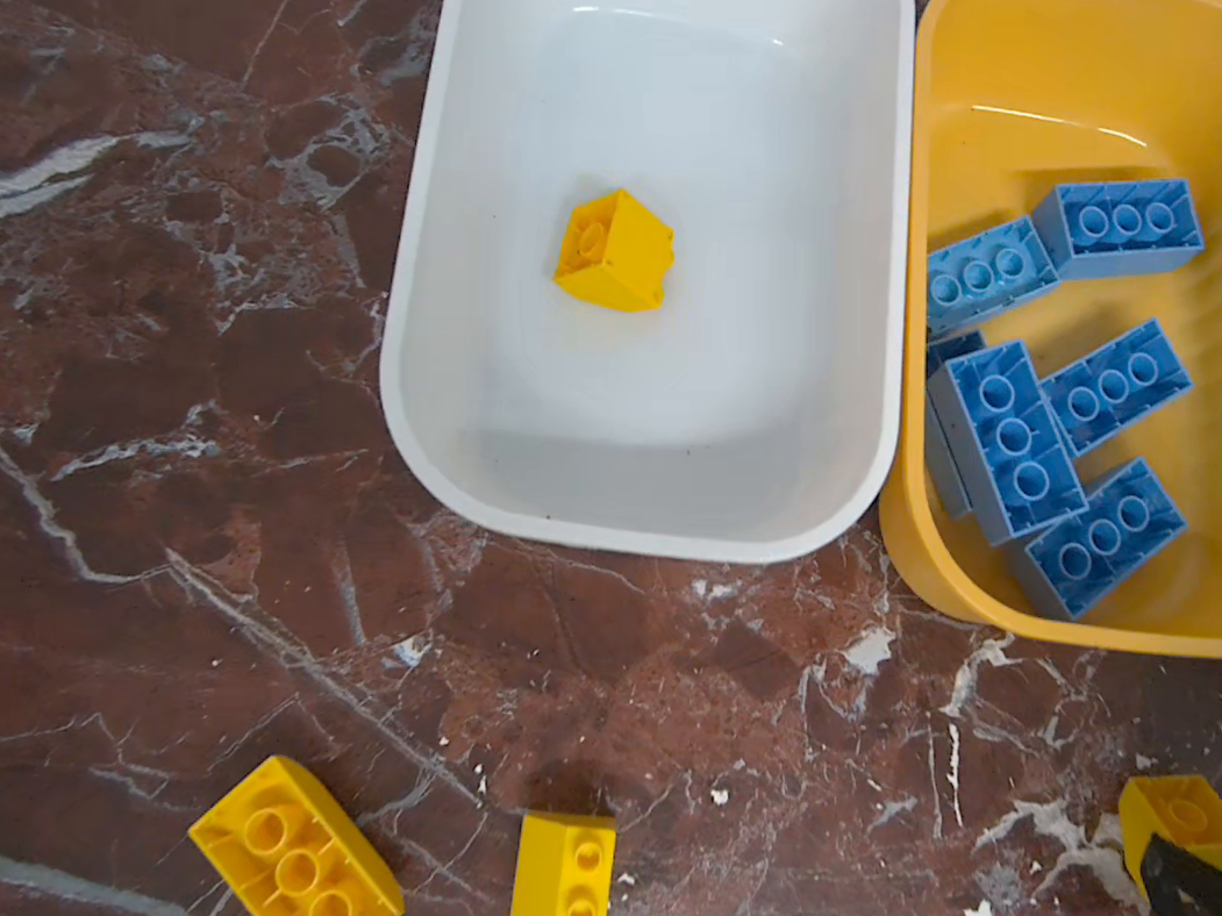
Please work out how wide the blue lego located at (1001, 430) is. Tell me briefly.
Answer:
The width across the blue lego located at (1001, 430) works out to 4.0 centimetres.
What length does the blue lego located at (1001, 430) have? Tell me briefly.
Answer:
From one end to the other, the blue lego located at (1001, 430) is roughly 6.5 centimetres.
